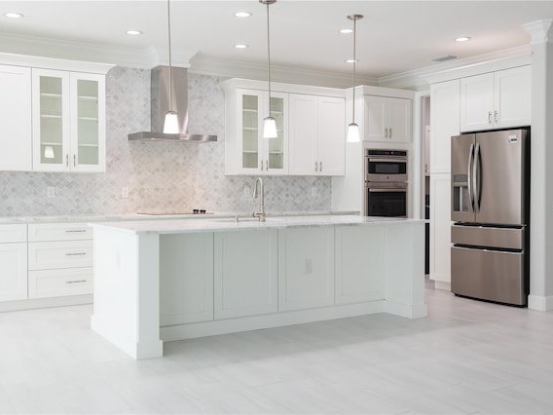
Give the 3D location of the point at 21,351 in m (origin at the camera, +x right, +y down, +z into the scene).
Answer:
(-1.73, 0.98, 4.14)

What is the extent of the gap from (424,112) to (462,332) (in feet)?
12.8

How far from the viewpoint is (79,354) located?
4047mm

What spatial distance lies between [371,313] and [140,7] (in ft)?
10.7

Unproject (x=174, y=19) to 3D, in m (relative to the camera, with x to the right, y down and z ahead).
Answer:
(-0.91, -1.67, 5.43)

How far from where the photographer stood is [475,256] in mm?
6018

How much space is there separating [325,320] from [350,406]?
201 centimetres

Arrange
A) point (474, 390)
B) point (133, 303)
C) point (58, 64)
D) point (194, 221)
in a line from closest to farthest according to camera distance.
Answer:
point (474, 390)
point (133, 303)
point (194, 221)
point (58, 64)

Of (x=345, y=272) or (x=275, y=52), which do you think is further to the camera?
(x=275, y=52)

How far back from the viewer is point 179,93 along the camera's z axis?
6.52m

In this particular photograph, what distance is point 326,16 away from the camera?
5.33m

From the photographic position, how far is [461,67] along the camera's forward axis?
6.56m

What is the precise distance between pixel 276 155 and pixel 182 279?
3.05 m

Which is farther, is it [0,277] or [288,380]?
[0,277]

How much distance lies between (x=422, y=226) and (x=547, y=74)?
183 centimetres

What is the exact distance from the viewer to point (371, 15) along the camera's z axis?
529 centimetres

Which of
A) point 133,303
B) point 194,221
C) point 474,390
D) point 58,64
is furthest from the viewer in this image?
point 58,64

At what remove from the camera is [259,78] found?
7359mm

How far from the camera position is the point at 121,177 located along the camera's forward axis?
21.6ft

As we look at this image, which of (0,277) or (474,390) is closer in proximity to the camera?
(474,390)

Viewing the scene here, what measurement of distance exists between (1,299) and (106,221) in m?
1.18

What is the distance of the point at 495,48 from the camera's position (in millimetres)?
6543

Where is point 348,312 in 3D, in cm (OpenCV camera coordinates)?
(61, 89, 521)
